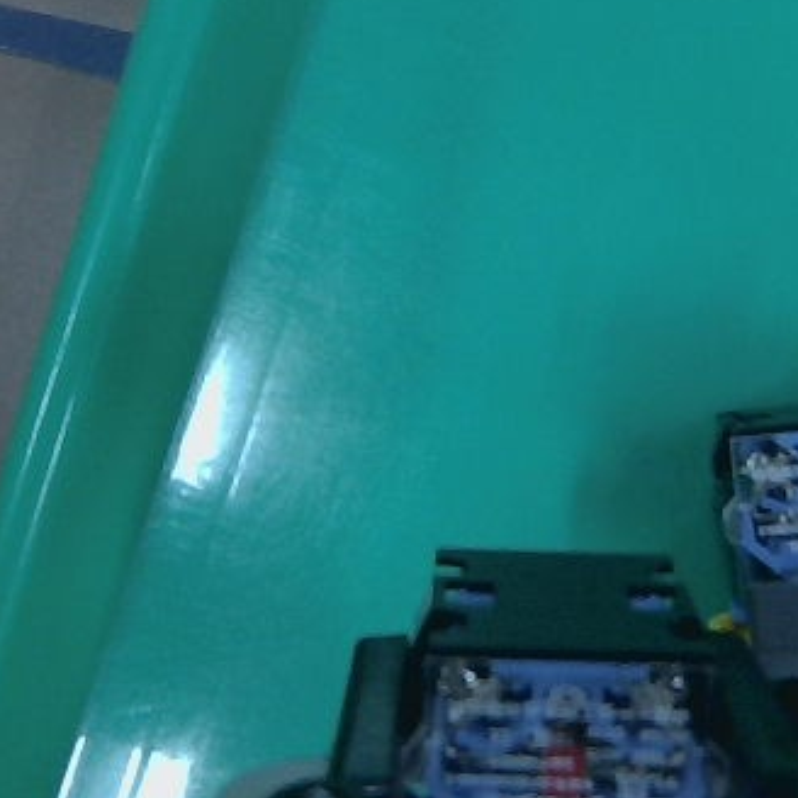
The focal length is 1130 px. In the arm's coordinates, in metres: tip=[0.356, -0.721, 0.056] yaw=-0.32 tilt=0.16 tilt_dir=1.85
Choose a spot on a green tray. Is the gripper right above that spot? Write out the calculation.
Green tray: pixel (614, 74)
Where the gripper would land: (554, 613)
Offset right in the picture: about 0.013 m
Offset up in the picture: about 0.097 m
Picture right, in the arm's axes = (cos(yaw), sin(yaw)) = (cos(-0.32), sin(-0.32)) = (0.949, -0.315)
Picture up, in the arm's axes = (-sin(yaw), cos(yaw)) = (0.315, 0.949)
Move = offset right * picture right + offset up * picture up = 0.013 * (0.949, -0.315) + 0.097 * (0.315, 0.949) = (0.043, 0.088) m
Target = tip + move = (0.356, -0.721) + (0.043, 0.088) = (0.399, -0.633) m
Distance to move = sqrt(0.043^2 + 0.088^2) = 0.098 m
Lined up (within 0.02 m)? 0.098 >= 0.02, so no
